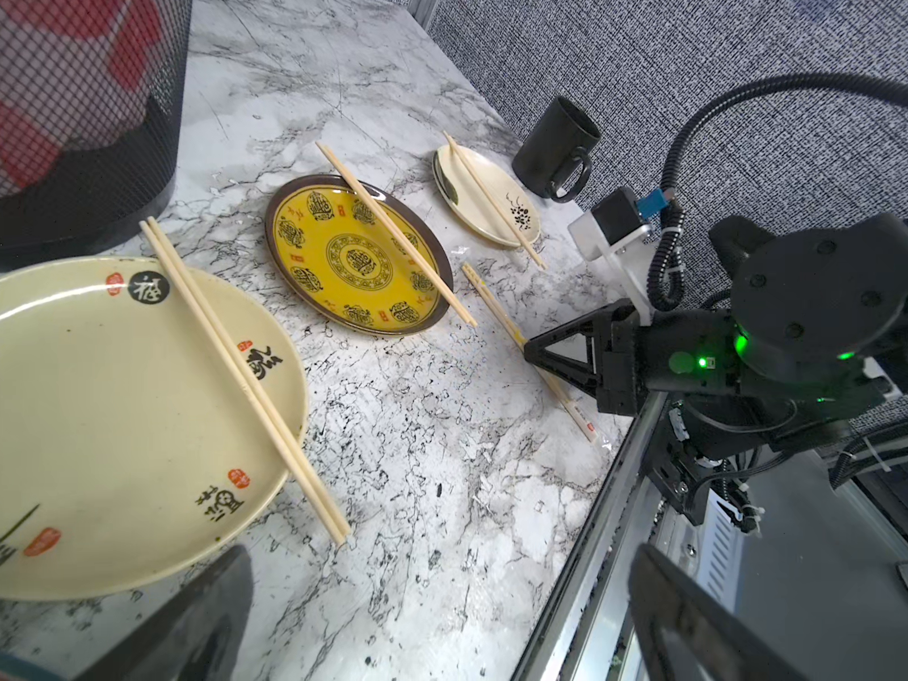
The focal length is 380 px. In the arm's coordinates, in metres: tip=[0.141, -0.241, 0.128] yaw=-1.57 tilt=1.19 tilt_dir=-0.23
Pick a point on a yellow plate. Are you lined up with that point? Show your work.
Yellow plate: at (79, 457)
Going straight down, the gripper lands at: (309, 607)
Gap right in the picture ~ -0.107 m
Gap up in the picture ~ 0.044 m
Picture right, in the arm's axes = (cos(yaw), sin(yaw)) = (cos(-1.57), sin(-1.57)) = (0.001, -1.000)
Picture up, in the arm's axes = (-sin(yaw), cos(yaw)) = (1.000, 0.001)
Move = gap right * picture right + gap up * picture up = -0.107 * (0.001, -1.000) + 0.044 * (1.000, 0.001) = (0.044, 0.107) m
Goal = tip + move = (0.141, -0.241) + (0.044, 0.107) = (0.185, -0.134) m
Distance to move = sqrt(0.044**2 + 0.107**2) = 0.116 m
Lined up (within 0.02 m)? 0.116 >= 0.02, so no
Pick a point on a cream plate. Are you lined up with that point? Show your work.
Cream plate: at (457, 185)
Going straight down, the gripper lands at: (309, 607)
Gap right in the picture ~ 0.088 m
Gap up in the picture ~ 0.382 m
Picture right, in the arm's axes = (cos(yaw), sin(yaw)) = (cos(-1.57), sin(-1.57)) = (0.001, -1.000)
Picture up, in the arm's axes = (-sin(yaw), cos(yaw)) = (1.000, 0.001)
Move = gap right * picture right + gap up * picture up = 0.088 * (0.001, -1.000) + 0.382 * (1.000, 0.001) = (0.382, -0.088) m
Goal = tip + move = (0.141, -0.241) + (0.382, -0.088) = (0.523, -0.329) m
Distance to move = sqrt(0.382**2 + (-0.088)**2) = 0.392 m
Lined up (within 0.02 m)? 0.392 >= 0.02, so no
